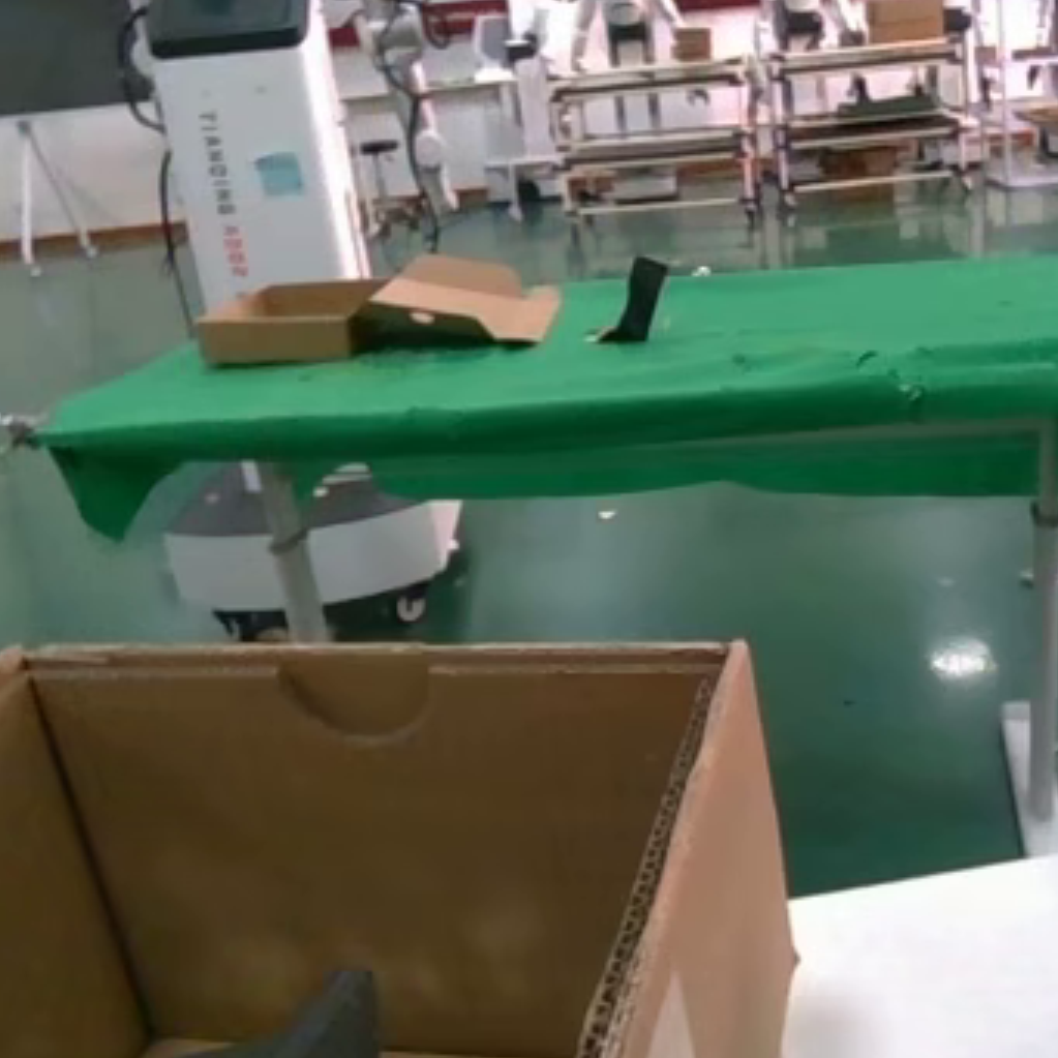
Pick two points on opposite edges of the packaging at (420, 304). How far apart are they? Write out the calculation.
True span ≈ 44.3 cm
Opposite edges: (199, 324), (557, 292)
Span in the image = √((557 - 199)² + (324 - 292)²) = 359 px
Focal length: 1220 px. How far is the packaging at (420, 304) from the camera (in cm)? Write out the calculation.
Depth = focal length · true span / span in the image = 1220 · 44.3 / 359 = 150.5 cm
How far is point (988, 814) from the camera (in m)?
1.650
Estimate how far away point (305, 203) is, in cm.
215.6
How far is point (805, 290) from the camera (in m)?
1.498
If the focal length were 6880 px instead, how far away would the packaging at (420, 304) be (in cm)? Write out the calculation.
Depth = focal length · true span / span in the image = 6880 · 44.3 / 359 = 849.0 cm
